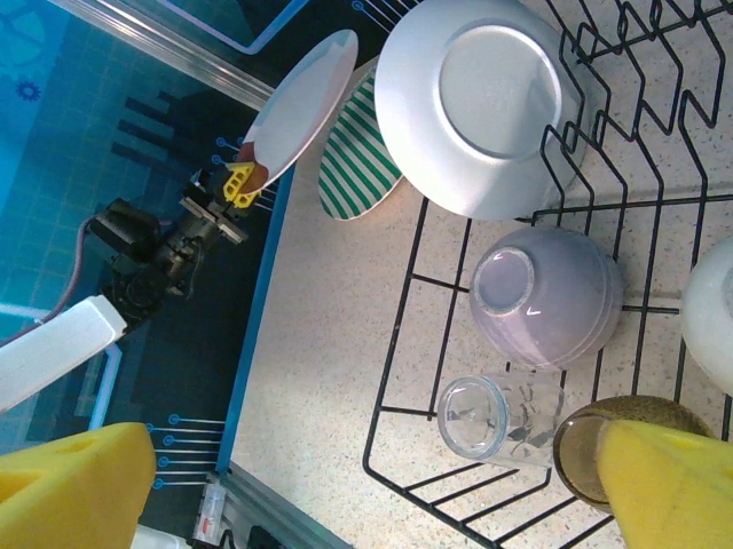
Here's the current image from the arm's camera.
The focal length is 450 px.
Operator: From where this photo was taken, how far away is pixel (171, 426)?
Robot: Approx. 0.789 m.
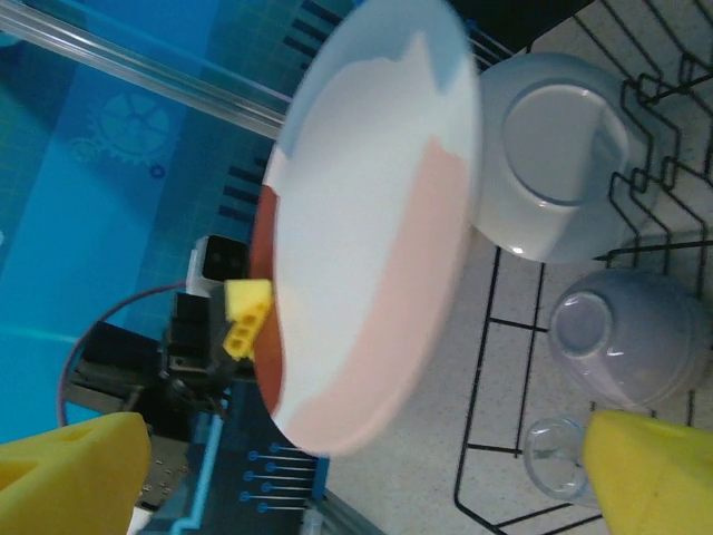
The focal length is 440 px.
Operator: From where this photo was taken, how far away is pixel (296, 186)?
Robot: Approx. 0.311 m.
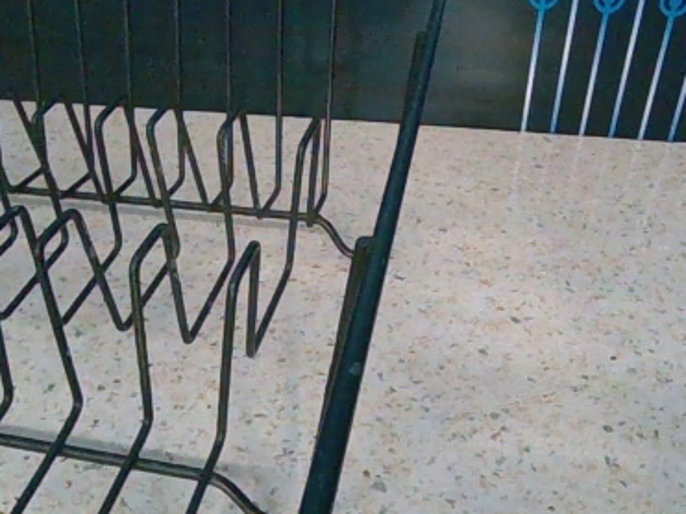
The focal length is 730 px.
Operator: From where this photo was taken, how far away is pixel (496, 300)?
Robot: Approx. 0.329 m.
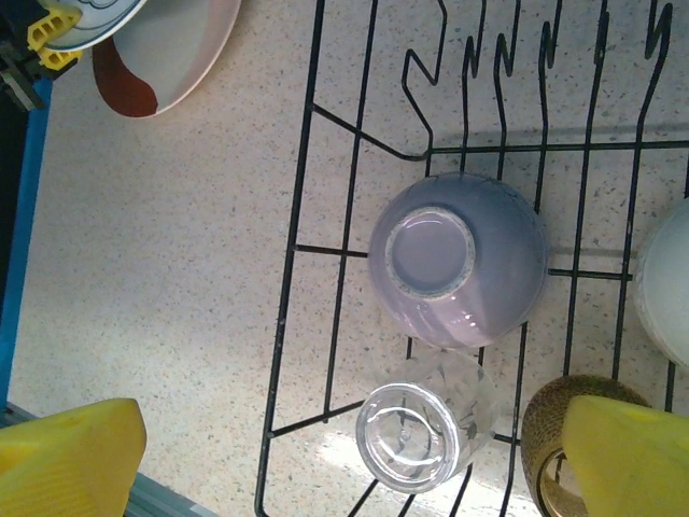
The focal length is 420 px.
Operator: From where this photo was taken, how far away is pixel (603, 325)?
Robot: Approx. 0.265 m.
